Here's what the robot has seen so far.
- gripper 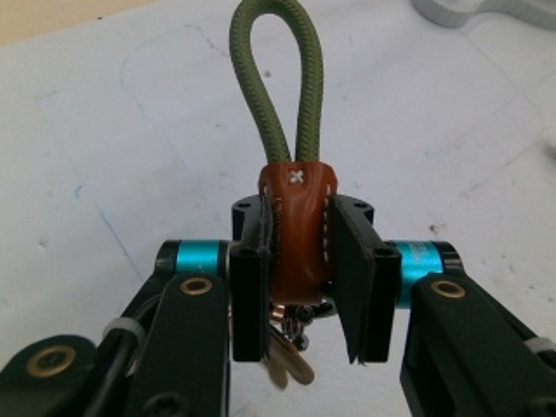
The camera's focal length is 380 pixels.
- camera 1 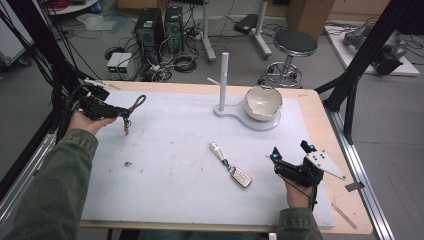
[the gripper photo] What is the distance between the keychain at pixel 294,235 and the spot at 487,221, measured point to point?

Approx. 22.4 centimetres.

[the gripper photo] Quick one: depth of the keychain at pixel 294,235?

Approx. 9.0 centimetres.

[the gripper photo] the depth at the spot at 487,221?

Approx. 26.4 centimetres.

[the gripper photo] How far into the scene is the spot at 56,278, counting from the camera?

Approx. 18.7 centimetres.

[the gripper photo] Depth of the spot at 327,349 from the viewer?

Approx. 20.5 centimetres.

